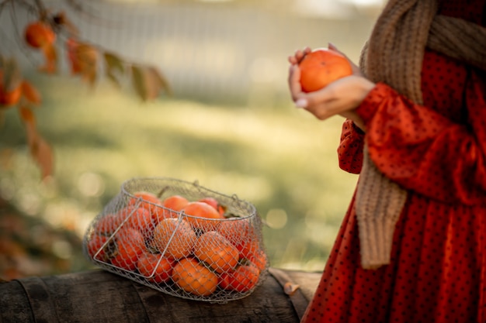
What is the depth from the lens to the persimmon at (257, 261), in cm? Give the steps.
Opposite edges: (250, 256), (264, 269)
Real span parallel to the image plane ≈ 3.2 cm
Apparent span = √((264 − 250)² + (269 − 256)²) = 19 px
Focal length ≈ 1040 px
Distance = focal length × real span ÷ apparent span = 1040 × 3.2 ÷ 19 = 175.2 cm
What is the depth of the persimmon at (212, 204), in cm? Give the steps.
Opposite edges: (200, 199), (224, 216)
Real span parallel to the image plane ≈ 5.1 cm
Apparent span = √((224 − 200)² + (216 − 199)²) = 29 px
Distance = focal length × real span ÷ apparent span = 1040 × 5.1 ÷ 29 = 182.9 cm
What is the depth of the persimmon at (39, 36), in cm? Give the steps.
Opposite edges: (24, 34), (55, 34)
Real span parallel to the image plane ≈ 6.7 cm
Apparent span = 55 − 24 = 31 px
Distance = focal length × real span ÷ apparent span = 1040 × 6.7 ÷ 31 = 224.8 cm
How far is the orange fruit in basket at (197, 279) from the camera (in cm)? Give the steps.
Opposite edges: (175, 264), (213, 292)
Real span parallel to the image plane ≈ 7.5 cm
Apparent span = √((213 − 175)² + (292 − 264)²) = 47 px
Distance = focal length × real span ÷ apparent span = 1040 × 7.5 ÷ 47 = 166.0 cm
